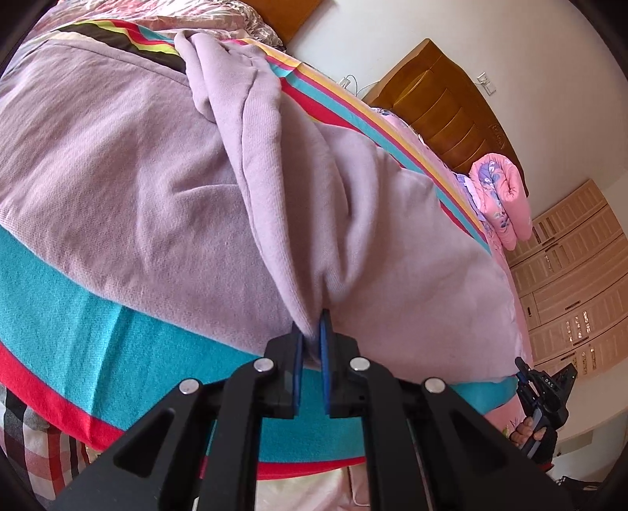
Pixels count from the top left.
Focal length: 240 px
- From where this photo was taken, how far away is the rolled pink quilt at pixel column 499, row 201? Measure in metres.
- roughly 1.201 m
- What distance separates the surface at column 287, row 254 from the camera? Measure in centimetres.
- roughly 10.6 cm
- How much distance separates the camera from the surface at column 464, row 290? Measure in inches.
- roughly 10.6 in
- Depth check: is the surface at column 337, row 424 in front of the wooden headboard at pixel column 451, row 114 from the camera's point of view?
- yep
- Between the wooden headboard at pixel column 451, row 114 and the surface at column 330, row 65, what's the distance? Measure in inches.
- roughly 33.2 in
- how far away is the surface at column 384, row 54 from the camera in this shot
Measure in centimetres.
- roughly 105.6 cm
